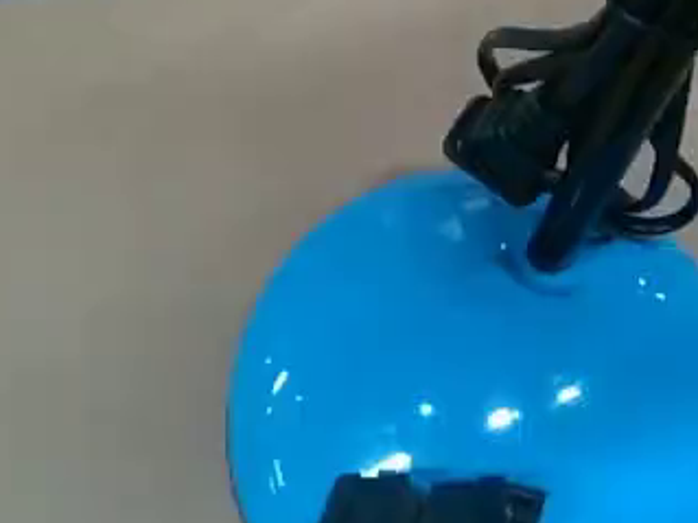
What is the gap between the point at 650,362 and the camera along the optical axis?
21.8cm

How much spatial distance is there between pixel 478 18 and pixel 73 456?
7.10 inches

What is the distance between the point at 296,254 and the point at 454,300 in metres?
0.04

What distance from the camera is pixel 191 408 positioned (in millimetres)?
222

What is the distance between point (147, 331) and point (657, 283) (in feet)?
0.45

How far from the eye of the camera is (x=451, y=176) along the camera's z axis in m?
0.24

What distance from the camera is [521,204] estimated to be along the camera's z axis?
0.20 metres

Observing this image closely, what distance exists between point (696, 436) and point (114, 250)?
0.16 m

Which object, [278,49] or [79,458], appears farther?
[278,49]

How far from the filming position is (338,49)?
27.2 cm

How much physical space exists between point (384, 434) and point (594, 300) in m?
0.07

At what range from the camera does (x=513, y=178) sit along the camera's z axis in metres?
0.20

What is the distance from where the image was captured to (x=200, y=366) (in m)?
0.23

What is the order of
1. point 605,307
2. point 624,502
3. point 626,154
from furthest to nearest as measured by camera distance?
point 605,307 > point 624,502 > point 626,154

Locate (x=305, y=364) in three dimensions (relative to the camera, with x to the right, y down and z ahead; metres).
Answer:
(-0.010, 0.026, 0.218)

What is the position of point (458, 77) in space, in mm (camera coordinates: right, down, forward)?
(35, -59, 269)

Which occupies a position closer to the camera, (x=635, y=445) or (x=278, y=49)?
(x=635, y=445)

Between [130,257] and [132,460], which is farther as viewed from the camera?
[130,257]

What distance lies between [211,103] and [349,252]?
0.07 m

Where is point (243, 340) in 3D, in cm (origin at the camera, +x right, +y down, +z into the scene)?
(-2.6, 2.0, 22.1)

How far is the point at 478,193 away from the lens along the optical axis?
9.22 inches

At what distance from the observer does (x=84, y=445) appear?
0.22 m

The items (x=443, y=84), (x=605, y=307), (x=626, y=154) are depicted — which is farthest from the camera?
(x=443, y=84)
